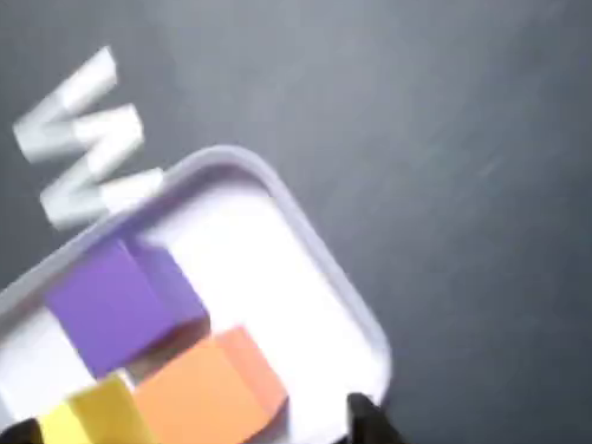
(1) What's the distance to the spot at (193, 165) from the camera position? [cm] No need to be exact. Format: JSON
Solution: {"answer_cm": 14}
(2) What's the distance to the spot at (573, 252) from the camera position? [cm] No need to be exact. Format: JSON
Solution: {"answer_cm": 14}
(3) What's the distance to the spot at (568, 213) from the camera position? [cm] No need to be exact. Format: JSON
Solution: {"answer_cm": 14}
(4) What's the distance to the spot at (518, 52) from the camera position? [cm] No need to be exact. Format: JSON
Solution: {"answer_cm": 14}
(5) What's the distance to the spot at (286, 40) from the camera position? [cm] No need to be exact. Format: JSON
Solution: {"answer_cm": 15}
(6) What's the distance to the spot at (314, 4) from the camera position? [cm] No need to be exact. Format: JSON
Solution: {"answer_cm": 15}
(7) Could you estimate how far the spot at (201, 103) is from the camera? [cm] No need to be exact. Format: JSON
Solution: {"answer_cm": 15}
